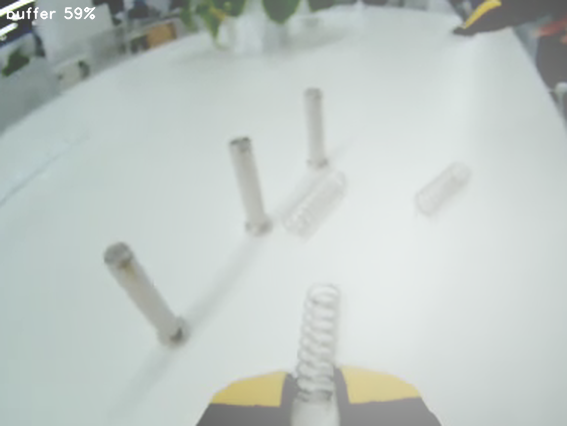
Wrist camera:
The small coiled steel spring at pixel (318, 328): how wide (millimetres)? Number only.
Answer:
16
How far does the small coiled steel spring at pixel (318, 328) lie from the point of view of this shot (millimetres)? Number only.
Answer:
132
